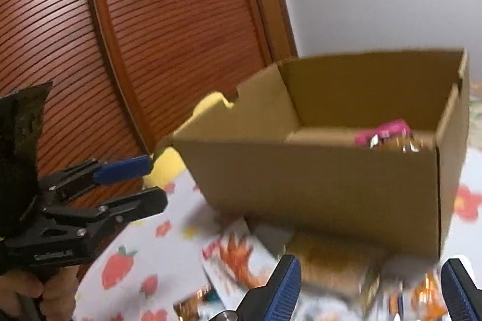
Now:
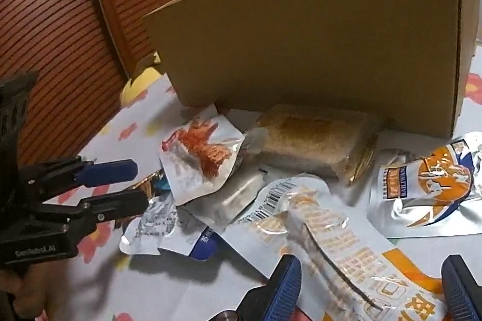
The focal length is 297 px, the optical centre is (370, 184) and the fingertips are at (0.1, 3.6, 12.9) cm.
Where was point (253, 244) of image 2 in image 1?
out of view
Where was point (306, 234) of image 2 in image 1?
out of view
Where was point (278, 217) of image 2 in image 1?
out of view
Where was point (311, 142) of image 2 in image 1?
[332, 274]
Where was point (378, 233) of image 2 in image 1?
out of view
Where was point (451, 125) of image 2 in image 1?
[438, 253]
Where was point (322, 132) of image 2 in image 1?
[339, 266]
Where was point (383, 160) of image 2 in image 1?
[386, 287]
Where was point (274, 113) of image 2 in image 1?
[300, 244]
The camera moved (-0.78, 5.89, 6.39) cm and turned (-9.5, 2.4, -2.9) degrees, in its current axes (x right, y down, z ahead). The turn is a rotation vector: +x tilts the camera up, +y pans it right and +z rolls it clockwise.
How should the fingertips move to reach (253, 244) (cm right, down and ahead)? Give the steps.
In image 1: out of view, so can't triangulate
Estimated depth ≈ 14.3 cm
Right of the camera ≈ -6.1 cm
Down from the camera ≈ 3.1 cm
Offset = (right, down, depth) − fingertips = (-6.1, 3.1, 14.3) − (0.1, 3.6, 12.9) = (-6.2, -0.5, 1.4) cm
Between the fingers? no
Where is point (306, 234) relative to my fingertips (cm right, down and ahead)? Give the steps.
In image 1: out of view, so can't triangulate
Estimated depth ≈ 13.6 cm
Right of the camera = (x − centre x) × depth ÷ focal length = (306 − 370) × 13.6 ÷ 297 = -2.9 cm
Down from the camera = (y − centre y) × depth ÷ focal length = (234 − 184) × 13.6 ÷ 297 = 2.3 cm
Offset = (right, down, depth) − fingertips = (-2.9, 2.3, 13.6) − (0.1, 3.6, 12.9) = (-3.0, -1.3, 0.7) cm
Between the fingers? maybe
